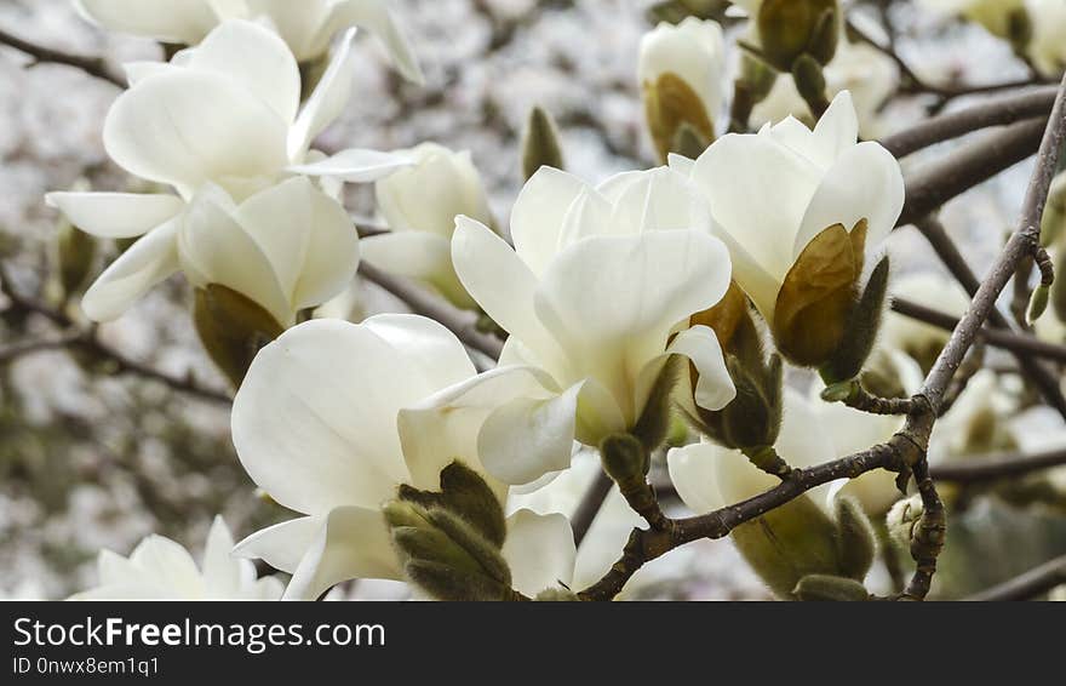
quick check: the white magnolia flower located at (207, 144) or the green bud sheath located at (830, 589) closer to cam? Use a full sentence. Of the white magnolia flower located at (207, 144) and the green bud sheath located at (830, 589), the shallower in depth is the green bud sheath.
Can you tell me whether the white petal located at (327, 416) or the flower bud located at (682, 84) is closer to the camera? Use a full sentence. Depth-wise, of the white petal located at (327, 416) and the flower bud located at (682, 84), the nearer is the white petal.
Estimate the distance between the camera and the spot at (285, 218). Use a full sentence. The depth of the spot at (285, 218) is 63.9 cm.
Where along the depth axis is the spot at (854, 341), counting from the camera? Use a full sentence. The camera sees the spot at (854, 341) at a depth of 55.8 cm.
